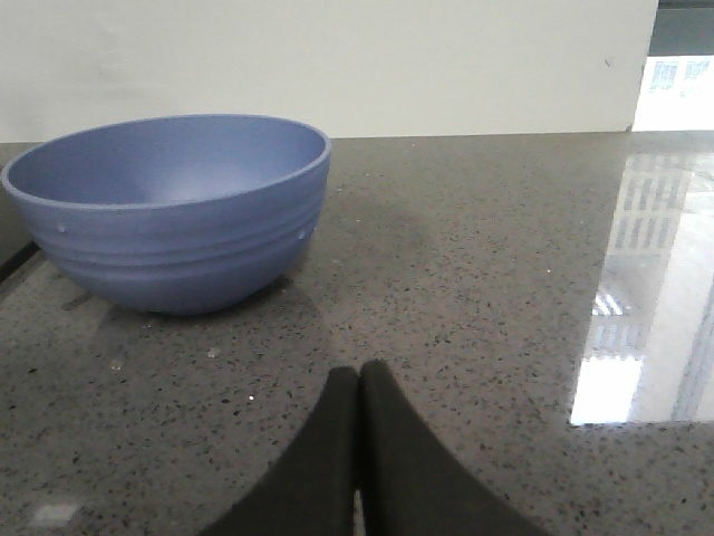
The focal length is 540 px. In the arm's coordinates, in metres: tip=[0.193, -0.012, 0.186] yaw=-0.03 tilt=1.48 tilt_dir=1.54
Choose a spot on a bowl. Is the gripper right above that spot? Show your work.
Bowl: pixel (170, 214)
Where the gripper would land: below the image
Error right in the image ≈ -0.070 m
Error up in the image ≈ 0.099 m
Image right, in the arm's axes = (cos(yaw), sin(yaw)) = (cos(-0.03), sin(-0.03)) = (1.000, -0.030)
Image up, in the arm's axes = (-sin(yaw), cos(yaw)) = (0.030, 1.000)
Move = error right · image right + error up · image up = -0.070 · (1.000, -0.030) + 0.099 · (0.030, 1.000) = (-0.067, 0.101) m
Target = tip + move = (0.193, -0.012) + (-0.067, 0.101) = (0.126, 0.089) m
Distance to move = √((-0.067)² + 0.101²) = 0.121 m
Lined up (within 0.02 m)? 0.121 ≥ 0.02, so no
